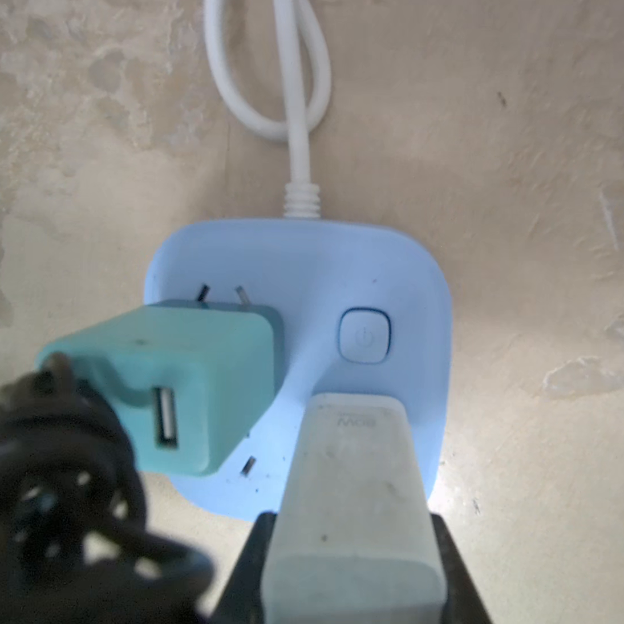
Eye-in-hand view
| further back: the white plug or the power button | The power button |
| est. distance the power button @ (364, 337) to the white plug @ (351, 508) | 5.1 cm |
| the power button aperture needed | 1.6 cm |
